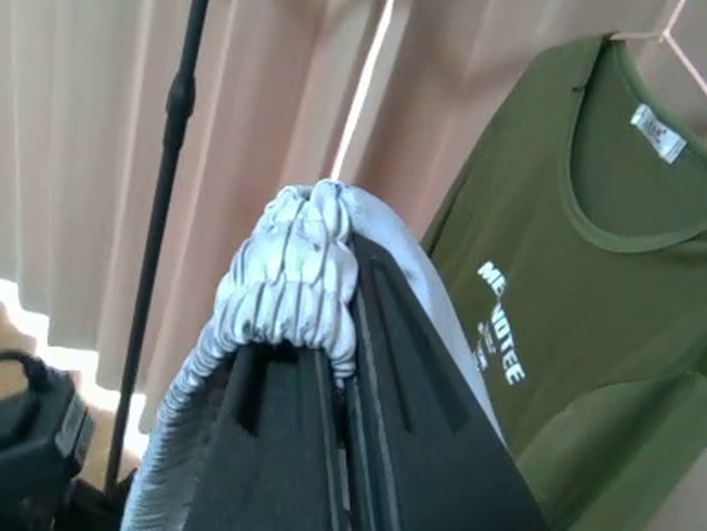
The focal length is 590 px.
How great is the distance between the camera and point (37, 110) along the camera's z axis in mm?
959

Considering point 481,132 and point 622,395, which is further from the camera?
point 481,132

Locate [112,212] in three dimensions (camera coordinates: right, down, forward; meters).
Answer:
(-0.444, -0.097, 1.049)

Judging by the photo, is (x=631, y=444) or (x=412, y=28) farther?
(x=412, y=28)

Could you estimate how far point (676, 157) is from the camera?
0.42 m

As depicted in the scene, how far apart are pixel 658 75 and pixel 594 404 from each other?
1.210 ft

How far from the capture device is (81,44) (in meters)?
0.87

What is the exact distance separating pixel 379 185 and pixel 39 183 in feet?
2.20

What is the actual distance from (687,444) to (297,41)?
1.869 feet

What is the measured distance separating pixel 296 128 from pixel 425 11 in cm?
22.3

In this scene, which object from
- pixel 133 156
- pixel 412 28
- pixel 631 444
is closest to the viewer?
pixel 631 444

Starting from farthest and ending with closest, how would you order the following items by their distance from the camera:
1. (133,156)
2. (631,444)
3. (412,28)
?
(133,156) → (412,28) → (631,444)

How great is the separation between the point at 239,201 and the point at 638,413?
58.9cm

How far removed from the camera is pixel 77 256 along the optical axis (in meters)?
1.08

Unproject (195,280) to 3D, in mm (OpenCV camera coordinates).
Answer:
(-257, 24, 945)

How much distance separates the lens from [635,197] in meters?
0.45

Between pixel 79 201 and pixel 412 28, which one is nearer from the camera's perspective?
pixel 412 28

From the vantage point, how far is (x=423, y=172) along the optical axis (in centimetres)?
76.6

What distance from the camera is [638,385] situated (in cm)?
37.8

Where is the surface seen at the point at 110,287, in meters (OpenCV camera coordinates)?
(-0.455, 0.041, 1.064)

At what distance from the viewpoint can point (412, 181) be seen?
2.539ft

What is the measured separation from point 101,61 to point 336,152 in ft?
1.34

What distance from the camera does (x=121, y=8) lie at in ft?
2.82
